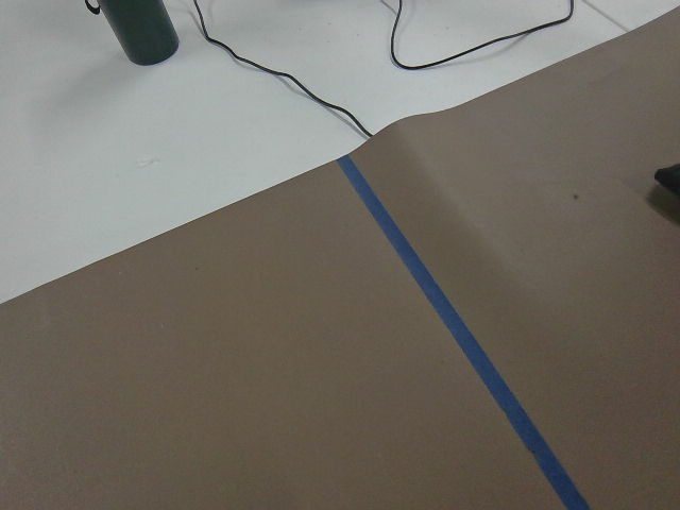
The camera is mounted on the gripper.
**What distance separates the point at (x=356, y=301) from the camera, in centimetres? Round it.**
31 cm

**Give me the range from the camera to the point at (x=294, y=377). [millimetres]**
288 mm

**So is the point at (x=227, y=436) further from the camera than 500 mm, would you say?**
no

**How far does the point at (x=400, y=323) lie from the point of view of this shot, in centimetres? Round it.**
30 cm

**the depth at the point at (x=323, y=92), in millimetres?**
574 mm

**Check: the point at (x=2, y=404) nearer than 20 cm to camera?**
no

